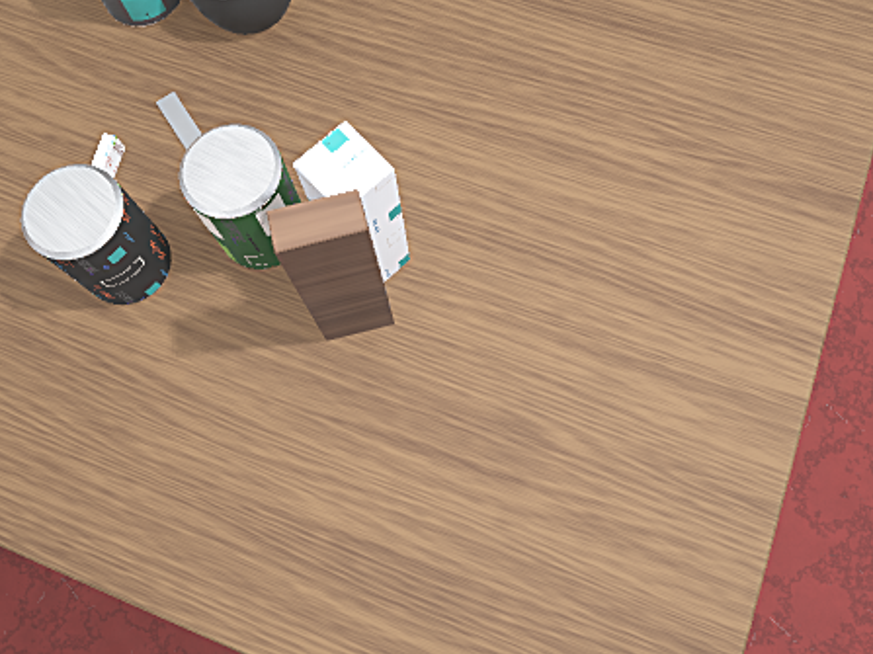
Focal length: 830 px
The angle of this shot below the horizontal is 73 deg.
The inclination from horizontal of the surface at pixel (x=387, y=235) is 90 deg.
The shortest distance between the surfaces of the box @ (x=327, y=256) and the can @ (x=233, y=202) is 49 mm.
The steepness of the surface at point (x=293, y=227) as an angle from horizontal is 0 deg.
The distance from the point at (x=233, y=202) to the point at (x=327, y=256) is 115 mm.
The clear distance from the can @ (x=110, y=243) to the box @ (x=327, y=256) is 129 mm.
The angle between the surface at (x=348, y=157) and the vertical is 90 deg.
